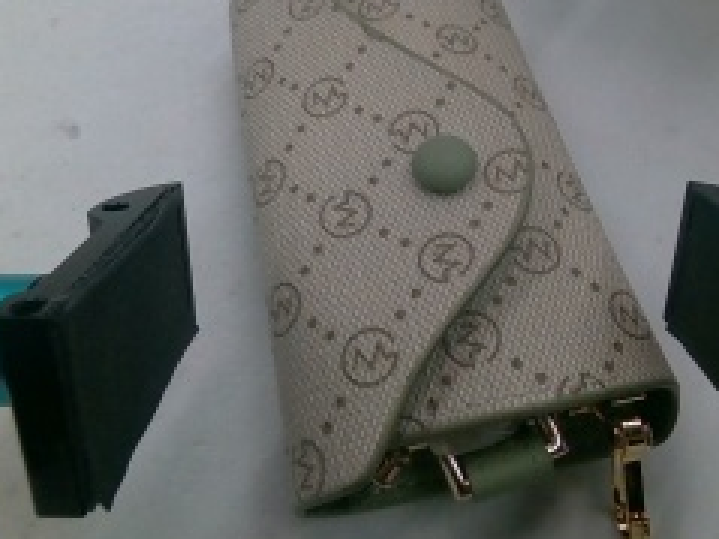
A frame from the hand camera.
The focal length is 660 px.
Can I get the width of the green stud? The physical width of the green stud comes out to 0.4 inches.
Length of the straight line joining the green stud located at (443, 164) and the key pouch located at (434, 242)? A straight line from the green stud to the key pouch would be 0.5 inches long.
